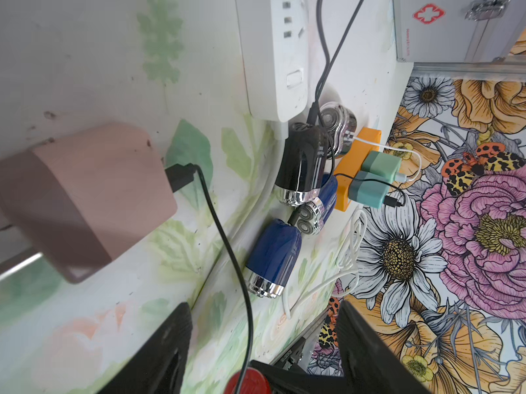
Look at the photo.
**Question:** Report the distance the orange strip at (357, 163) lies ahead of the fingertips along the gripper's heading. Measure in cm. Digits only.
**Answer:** 26.2

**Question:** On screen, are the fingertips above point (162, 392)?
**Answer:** yes

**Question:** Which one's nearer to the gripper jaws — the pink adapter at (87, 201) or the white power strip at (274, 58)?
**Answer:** pink adapter

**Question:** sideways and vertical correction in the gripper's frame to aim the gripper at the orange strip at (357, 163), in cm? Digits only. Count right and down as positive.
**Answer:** +14.1, +3.2

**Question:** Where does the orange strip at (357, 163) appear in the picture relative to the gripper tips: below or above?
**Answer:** above

